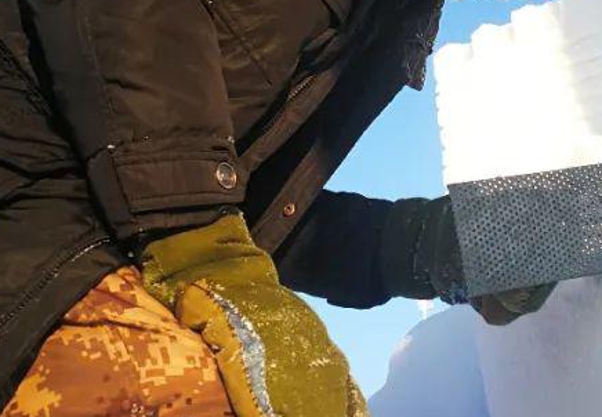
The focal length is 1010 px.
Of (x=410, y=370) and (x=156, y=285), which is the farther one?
(x=410, y=370)

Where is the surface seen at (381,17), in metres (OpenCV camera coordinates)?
(0.11, -0.26, 1.36)

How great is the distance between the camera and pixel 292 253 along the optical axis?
174 cm

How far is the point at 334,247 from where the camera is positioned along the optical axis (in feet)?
5.78

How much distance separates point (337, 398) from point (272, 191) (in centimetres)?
47

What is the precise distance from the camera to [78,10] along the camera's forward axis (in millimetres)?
976

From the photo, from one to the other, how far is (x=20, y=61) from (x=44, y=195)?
140 millimetres

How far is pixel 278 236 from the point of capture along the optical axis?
4.77 ft

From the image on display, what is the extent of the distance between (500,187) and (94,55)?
2.91 ft

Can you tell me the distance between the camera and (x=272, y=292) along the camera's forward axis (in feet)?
3.30

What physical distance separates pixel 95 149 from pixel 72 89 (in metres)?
0.06

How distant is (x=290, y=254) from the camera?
174cm

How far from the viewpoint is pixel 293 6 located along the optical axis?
46.2 inches

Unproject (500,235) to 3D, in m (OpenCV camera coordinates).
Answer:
(0.33, 0.04, 1.66)

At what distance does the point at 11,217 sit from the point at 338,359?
353 mm

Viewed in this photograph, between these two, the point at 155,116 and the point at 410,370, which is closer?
the point at 155,116

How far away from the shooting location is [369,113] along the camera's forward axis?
1.50 m

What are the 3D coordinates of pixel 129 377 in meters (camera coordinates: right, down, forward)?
(-0.16, 0.15, 0.98)

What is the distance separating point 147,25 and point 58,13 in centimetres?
8

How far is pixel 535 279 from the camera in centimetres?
163
